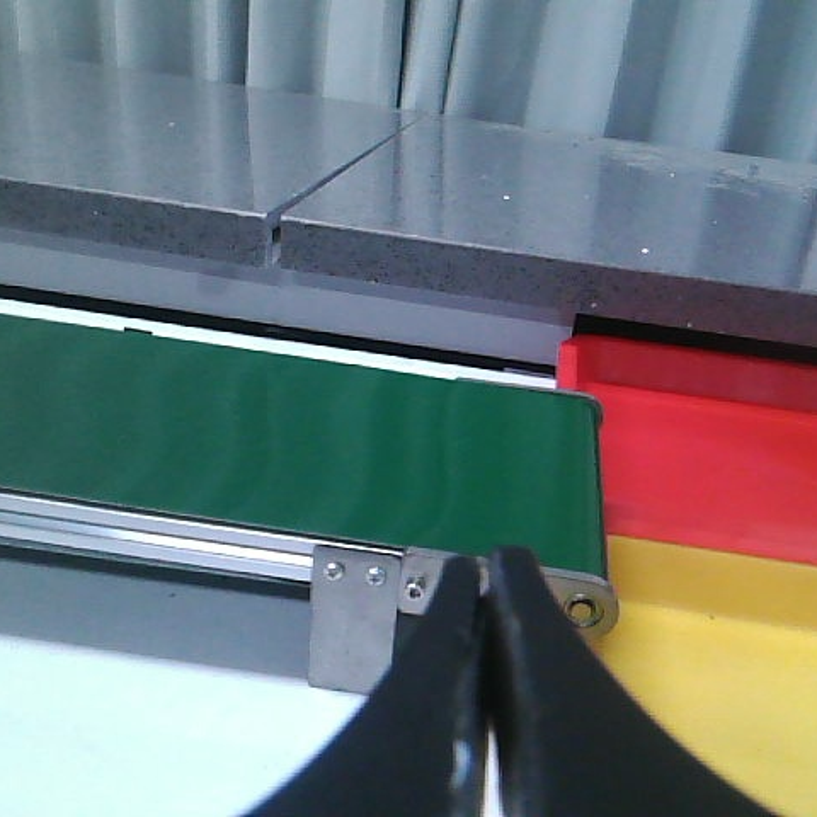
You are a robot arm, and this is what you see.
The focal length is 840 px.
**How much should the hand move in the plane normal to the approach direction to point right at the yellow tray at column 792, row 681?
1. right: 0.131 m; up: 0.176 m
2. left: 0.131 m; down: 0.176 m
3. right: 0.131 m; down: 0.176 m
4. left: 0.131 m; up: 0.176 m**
3

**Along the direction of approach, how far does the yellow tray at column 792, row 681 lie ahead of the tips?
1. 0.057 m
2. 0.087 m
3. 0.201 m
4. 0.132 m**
3

